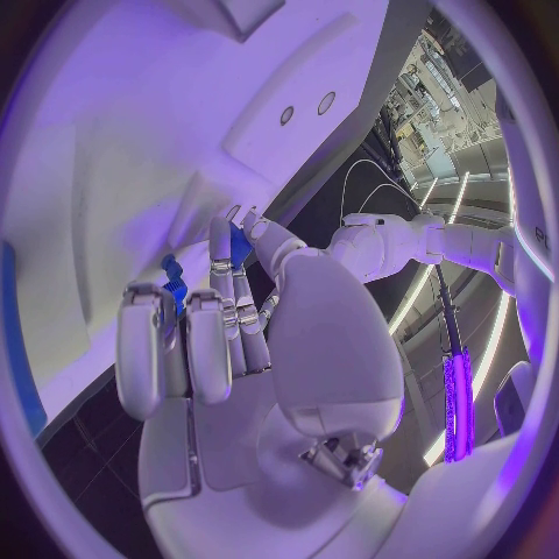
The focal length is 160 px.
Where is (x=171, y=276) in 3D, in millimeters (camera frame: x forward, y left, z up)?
(115, 86, 2)

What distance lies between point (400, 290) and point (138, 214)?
1484mm

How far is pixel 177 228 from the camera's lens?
0.10 metres

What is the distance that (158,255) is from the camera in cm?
10.3

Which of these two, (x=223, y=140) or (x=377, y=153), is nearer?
(x=223, y=140)

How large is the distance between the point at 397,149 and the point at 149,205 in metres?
0.77

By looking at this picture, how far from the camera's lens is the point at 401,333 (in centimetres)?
236.8

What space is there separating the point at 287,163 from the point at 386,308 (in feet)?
4.26

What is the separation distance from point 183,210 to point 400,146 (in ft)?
2.48

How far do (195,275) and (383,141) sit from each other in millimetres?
802

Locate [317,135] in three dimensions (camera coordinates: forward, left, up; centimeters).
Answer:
(15.0, -5.0, 13.3)

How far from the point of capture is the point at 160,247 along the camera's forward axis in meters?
0.10

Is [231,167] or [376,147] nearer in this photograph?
[231,167]

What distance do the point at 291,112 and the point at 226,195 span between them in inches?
2.75

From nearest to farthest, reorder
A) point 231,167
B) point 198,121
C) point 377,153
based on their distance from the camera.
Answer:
point 198,121 < point 231,167 < point 377,153

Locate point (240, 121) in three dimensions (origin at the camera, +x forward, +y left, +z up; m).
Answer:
(0.072, 0.020, 0.073)

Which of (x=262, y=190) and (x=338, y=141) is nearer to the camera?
(x=262, y=190)

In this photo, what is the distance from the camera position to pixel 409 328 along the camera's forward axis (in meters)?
2.32

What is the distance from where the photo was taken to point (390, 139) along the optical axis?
426mm

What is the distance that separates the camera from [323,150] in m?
0.22

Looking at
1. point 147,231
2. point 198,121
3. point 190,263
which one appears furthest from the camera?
point 190,263

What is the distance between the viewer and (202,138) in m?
0.06

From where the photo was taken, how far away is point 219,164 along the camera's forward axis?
0.09 metres
